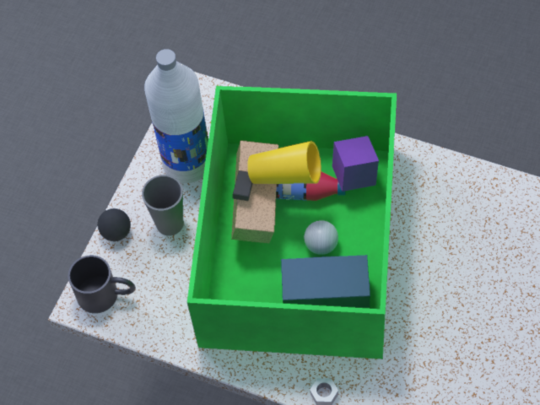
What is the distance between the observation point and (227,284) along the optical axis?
2.228 meters

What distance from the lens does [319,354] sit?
2.156 meters

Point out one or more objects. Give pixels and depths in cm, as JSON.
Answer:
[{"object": "block", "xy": [242, 186], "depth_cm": 217.2}, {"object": "ball", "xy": [321, 237], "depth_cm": 220.2}]

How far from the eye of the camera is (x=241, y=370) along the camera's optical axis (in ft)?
7.062

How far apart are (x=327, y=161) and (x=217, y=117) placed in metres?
0.237

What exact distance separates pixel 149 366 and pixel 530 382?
3.184ft

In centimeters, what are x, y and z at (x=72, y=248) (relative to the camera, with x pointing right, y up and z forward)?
(-43.9, -10.2, 297.2)

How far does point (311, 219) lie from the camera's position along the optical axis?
89.79 inches

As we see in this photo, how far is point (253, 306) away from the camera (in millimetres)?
2021

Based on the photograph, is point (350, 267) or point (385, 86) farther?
point (385, 86)

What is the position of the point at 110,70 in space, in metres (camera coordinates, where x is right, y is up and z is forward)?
(-0.381, 0.317, 3.210)

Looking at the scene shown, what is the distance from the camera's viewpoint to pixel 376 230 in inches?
89.10

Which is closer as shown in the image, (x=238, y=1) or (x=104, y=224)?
(x=104, y=224)

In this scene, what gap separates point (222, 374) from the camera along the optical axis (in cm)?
215.1

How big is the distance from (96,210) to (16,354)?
37.9 cm

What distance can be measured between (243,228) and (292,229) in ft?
0.433

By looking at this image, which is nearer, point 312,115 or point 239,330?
point 239,330

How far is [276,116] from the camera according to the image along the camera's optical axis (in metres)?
2.278
